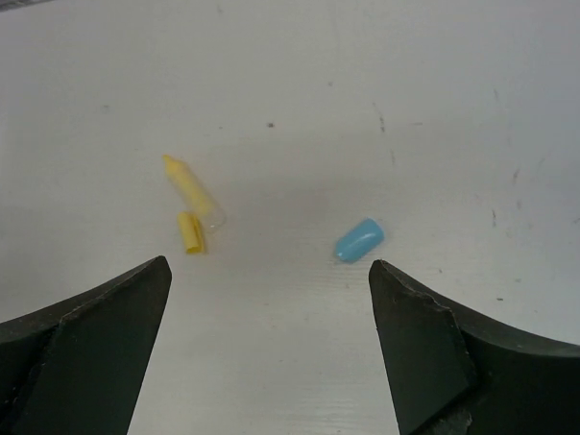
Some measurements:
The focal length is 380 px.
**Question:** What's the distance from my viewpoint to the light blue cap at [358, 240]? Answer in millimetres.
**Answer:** Approx. 335 millimetres.

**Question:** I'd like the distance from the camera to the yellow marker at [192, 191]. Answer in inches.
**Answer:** Approx. 15.0 inches.

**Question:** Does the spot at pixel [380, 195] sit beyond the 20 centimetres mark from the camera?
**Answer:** Yes.

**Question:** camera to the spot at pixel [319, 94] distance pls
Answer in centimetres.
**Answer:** Approx. 38.9 centimetres.

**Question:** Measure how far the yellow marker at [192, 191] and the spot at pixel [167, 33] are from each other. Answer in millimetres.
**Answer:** Approx. 210 millimetres.

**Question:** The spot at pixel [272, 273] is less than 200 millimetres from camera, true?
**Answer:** No.

